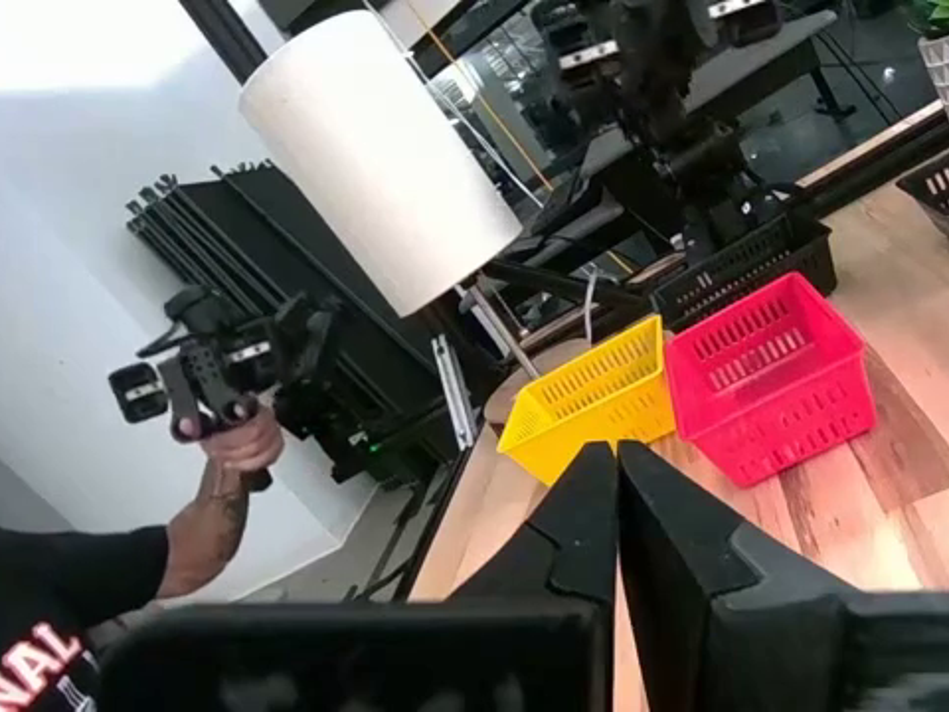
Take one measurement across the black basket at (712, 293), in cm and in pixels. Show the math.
Physical size ≈ 14.9 cm
Opposite edges: (652, 293), (829, 248)
Size in pixels = √((829 − 652)² + (293 − 248)²) = 183 px
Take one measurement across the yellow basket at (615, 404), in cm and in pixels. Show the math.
Physical size ≈ 14.1 cm
Opposite edges: (505, 452), (664, 373)
Size in pixels = √((664 − 505)² + (452 − 373)²) = 178 px
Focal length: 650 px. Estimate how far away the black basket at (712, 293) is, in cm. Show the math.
Distance from the camera = focal length × physical size ÷ size in pixels = 650 × 14.9 ÷ 183 = 52.9 cm
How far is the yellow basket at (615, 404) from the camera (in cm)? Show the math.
Distance from the camera = focal length × physical size ÷ size in pixels = 650 × 14.1 ÷ 178 = 51.5 cm
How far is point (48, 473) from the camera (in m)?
2.860
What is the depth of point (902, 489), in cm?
32.5
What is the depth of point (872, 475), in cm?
34.4
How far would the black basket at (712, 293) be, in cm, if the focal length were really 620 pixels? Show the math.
Distance from the camera = focal length × physical size ÷ size in pixels = 620 × 14.9 ÷ 183 = 50.5 cm
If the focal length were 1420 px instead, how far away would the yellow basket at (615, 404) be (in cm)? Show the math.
Distance from the camera = focal length × physical size ÷ size in pixels = 1420 × 14.1 ÷ 178 = 112.5 cm
